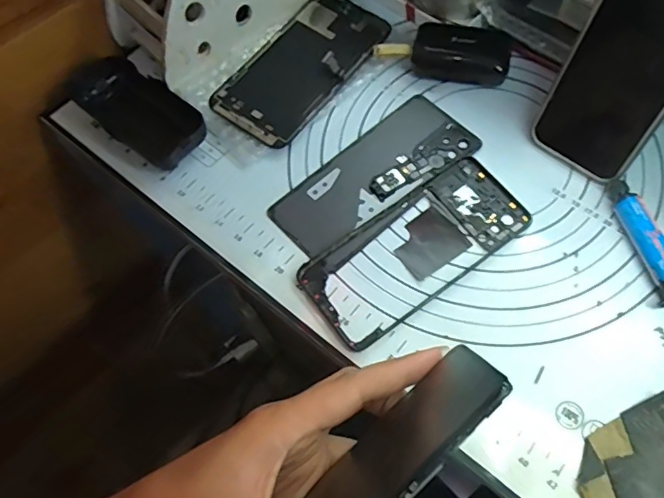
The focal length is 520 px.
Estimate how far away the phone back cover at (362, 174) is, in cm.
38.5
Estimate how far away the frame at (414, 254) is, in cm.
36.1
